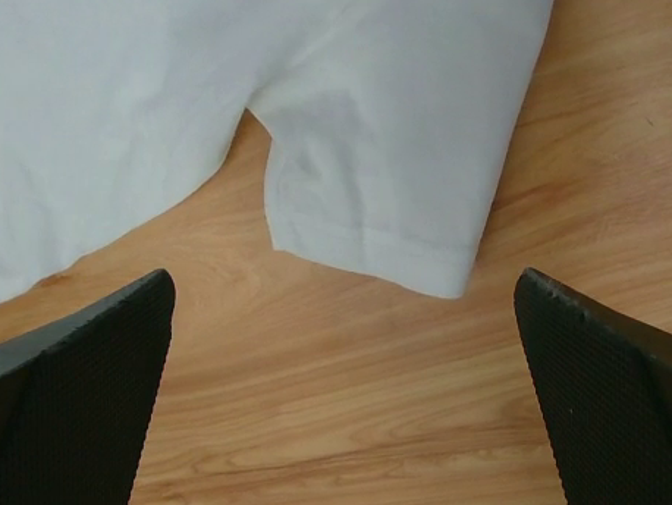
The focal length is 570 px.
How far would I have to move to get from the spot at pixel (555,471) to the spot at pixel (647,485) in a straight line (mm)? Digits only.
184
From this vantage point, how far off is the spot at pixel (487,499) (mm)? Digits only.
270
Would you say the spot at pixel (8,194) is behind the spot at pixel (647,485), depth-wise, from the camera's view? (Y/N)
Y
What distance is the spot at pixel (555,471) from the camera at (mm)? Digits only.
254
Is the camera closer to the spot at pixel (282,400) than to the spot at pixel (454,69)? (Y/N)
N
Please report the distance between the lens and the spot at pixel (558,11). [mm] Digits only.
191
Please compute the straight-line distance between the spot at pixel (8,194) and the spot at pixel (487,499). [mm] Digits only.
285
